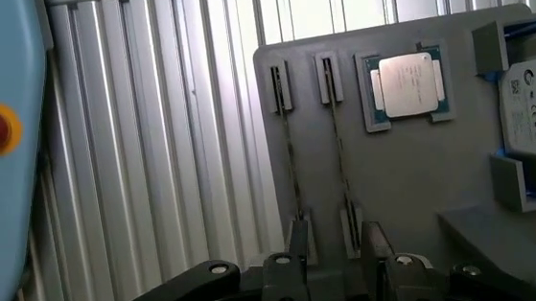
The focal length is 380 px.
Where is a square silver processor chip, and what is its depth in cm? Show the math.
Pixel: (407, 81)
Edges: (403, 56), (413, 114)
Apparent size = √((413 − 403)² + (114 − 56)²) = 59 px
Real size ≈ 4.2 cm
Distance = focal length × real size ÷ apparent size = 380 × 4.2 ÷ 59 = 27.1 cm
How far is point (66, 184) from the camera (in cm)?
29.4
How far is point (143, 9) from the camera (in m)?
0.29
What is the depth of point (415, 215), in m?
0.28
